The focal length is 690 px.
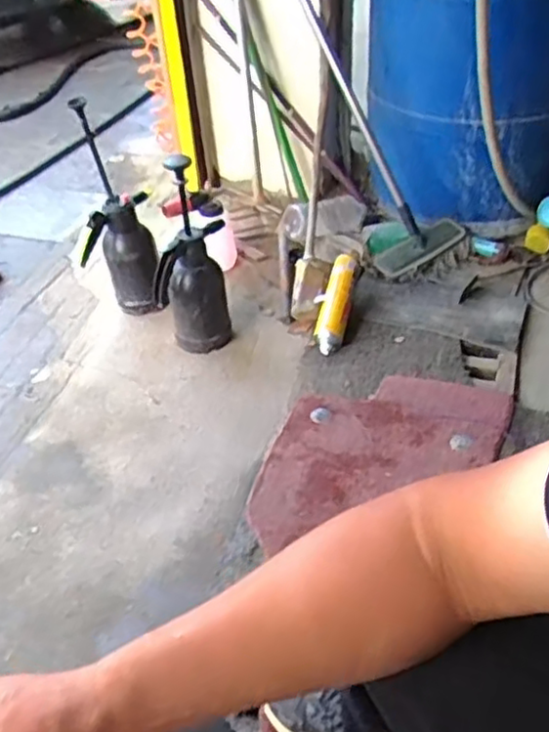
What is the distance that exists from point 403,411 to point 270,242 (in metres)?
0.77

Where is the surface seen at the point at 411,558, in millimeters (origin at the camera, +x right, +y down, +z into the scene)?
(84, 118, 417)

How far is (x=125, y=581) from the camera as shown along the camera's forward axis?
1158mm

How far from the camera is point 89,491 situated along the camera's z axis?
4.216 feet

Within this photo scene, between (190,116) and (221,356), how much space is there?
873mm

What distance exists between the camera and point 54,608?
1.13 metres

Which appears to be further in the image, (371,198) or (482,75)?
(371,198)

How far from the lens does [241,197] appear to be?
2.05 metres

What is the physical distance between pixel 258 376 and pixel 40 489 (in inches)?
19.85

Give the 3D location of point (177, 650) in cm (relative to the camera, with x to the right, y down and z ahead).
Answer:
(-5.9, 17.3, 41.8)

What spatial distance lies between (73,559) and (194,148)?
52.88 inches

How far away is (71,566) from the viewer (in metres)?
1.18

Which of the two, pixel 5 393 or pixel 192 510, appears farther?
pixel 5 393

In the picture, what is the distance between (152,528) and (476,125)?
112.8cm

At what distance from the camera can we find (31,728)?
384 millimetres

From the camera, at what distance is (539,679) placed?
1.564 ft

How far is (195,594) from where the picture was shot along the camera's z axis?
112.4cm

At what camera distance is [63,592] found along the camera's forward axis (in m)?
1.15

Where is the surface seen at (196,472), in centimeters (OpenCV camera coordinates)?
(-14.7, 20.2, 130.9)

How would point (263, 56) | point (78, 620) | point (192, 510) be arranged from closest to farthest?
point (78, 620)
point (192, 510)
point (263, 56)

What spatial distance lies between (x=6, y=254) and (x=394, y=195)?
1.20m

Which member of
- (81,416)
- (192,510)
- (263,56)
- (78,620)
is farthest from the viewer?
(263,56)

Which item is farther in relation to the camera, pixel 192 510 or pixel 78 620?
pixel 192 510
